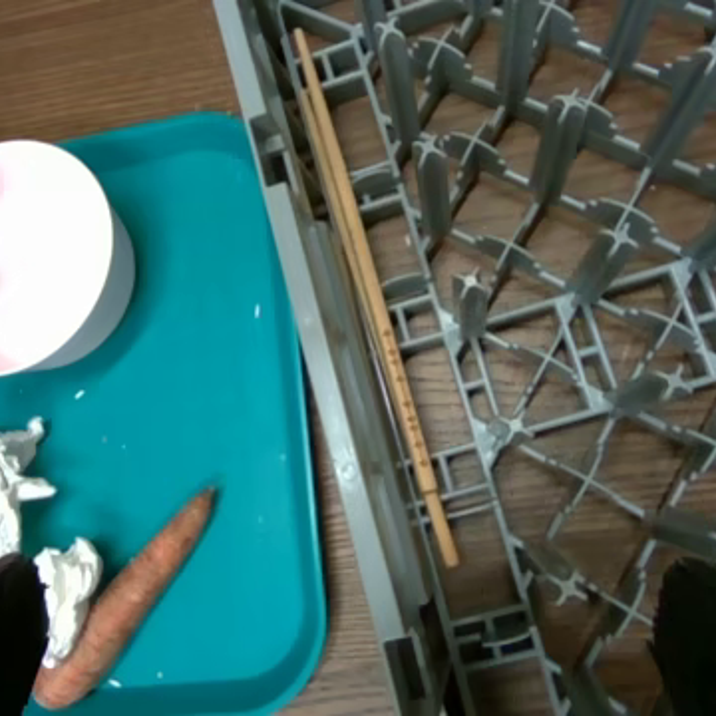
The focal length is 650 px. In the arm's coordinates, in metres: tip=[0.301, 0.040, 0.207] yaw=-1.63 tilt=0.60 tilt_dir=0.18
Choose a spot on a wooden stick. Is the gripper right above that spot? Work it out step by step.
Wooden stick: pixel (364, 279)
Going straight down, the gripper lands at: (419, 504)
Offset right in the image ~ -0.024 m
Offset up in the image ~ 0.101 m
Image right, in the arm's axes = (cos(yaw), sin(yaw)) = (cos(-1.63), sin(-1.63)) = (-0.059, -0.998)
Image up, in the arm's axes = (-sin(yaw), cos(yaw)) = (0.998, -0.059)
Move = offset right * image right + offset up * image up = -0.024 * (-0.059, -0.998) + 0.101 * (0.998, -0.059) = (0.102, 0.018) m
Target = tip + move = (0.301, 0.040) + (0.102, 0.018) = (0.403, 0.058) m
Length of the move = sqrt(0.102**2 + 0.018**2) = 0.104 m
Lined up (within 0.02 m)? 0.104 >= 0.02, so no
